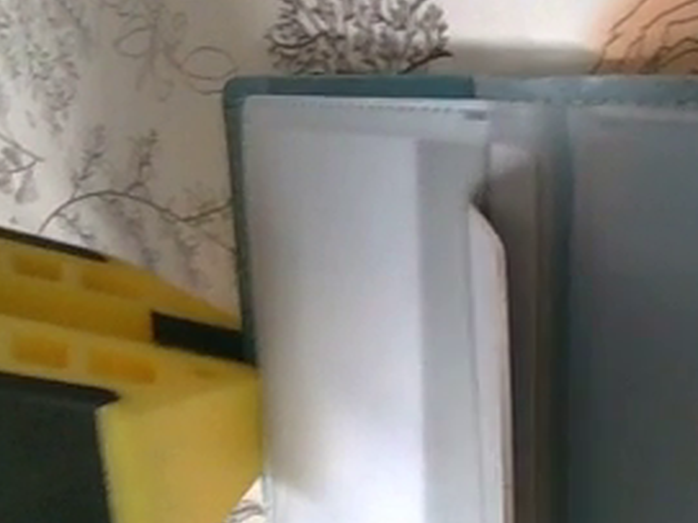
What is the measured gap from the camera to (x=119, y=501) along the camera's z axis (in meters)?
0.144

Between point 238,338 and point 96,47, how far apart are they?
0.280ft

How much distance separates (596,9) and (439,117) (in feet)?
0.074

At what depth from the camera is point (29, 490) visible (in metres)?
0.140

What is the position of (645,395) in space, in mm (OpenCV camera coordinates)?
(31, 14, 103)

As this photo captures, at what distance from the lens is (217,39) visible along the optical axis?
186 mm

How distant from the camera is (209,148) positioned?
19.5 cm

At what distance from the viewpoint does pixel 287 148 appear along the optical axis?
14.8 cm

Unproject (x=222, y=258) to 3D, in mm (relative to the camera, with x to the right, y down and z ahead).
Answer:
(-23, 0, 197)

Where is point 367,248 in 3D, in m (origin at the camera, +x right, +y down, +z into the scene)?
(0.003, -0.002, 0.137)

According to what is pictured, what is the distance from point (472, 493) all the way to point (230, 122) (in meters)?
0.082

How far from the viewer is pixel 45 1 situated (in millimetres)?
250

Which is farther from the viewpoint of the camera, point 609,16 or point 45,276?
point 45,276

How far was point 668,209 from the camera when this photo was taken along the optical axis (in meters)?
0.099

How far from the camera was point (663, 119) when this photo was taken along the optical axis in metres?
0.099

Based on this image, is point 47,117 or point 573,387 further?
point 47,117

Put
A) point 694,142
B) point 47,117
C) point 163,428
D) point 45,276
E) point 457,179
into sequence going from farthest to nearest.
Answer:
point 47,117, point 45,276, point 163,428, point 457,179, point 694,142

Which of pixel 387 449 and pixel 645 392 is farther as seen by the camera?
pixel 387 449

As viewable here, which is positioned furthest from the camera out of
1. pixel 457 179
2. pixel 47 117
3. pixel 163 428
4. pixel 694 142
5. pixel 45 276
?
pixel 47 117

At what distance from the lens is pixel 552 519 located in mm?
115

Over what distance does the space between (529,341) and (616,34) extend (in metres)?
0.036

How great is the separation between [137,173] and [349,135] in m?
0.096

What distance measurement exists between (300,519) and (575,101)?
8.5 cm
